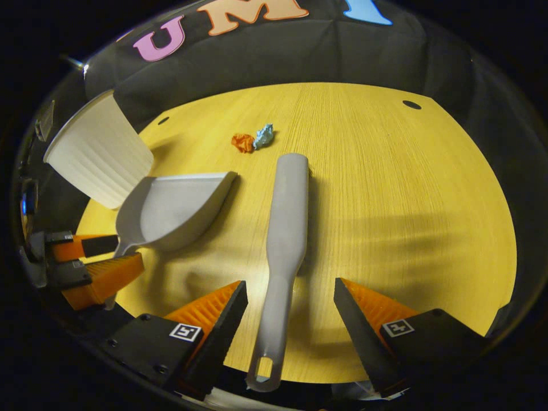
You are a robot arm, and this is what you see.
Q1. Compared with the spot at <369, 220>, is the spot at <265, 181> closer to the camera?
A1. nope

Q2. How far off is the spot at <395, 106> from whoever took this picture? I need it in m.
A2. about 0.317 m

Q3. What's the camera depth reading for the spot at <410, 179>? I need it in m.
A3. about 0.208 m

